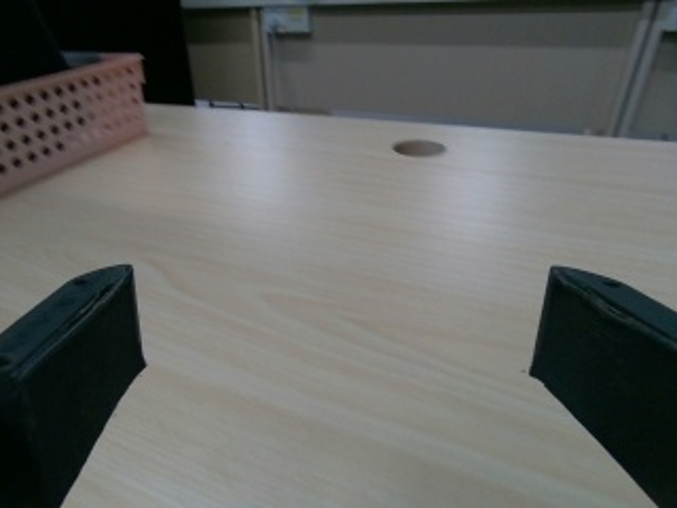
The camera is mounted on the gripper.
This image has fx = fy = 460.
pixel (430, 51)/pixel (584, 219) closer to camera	pixel (584, 219)
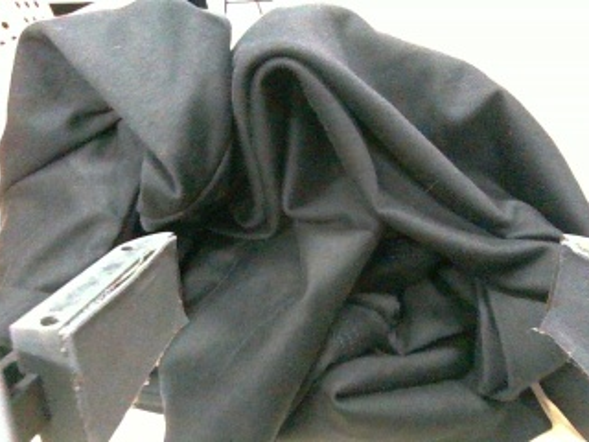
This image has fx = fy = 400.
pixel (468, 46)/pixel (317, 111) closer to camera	pixel (317, 111)
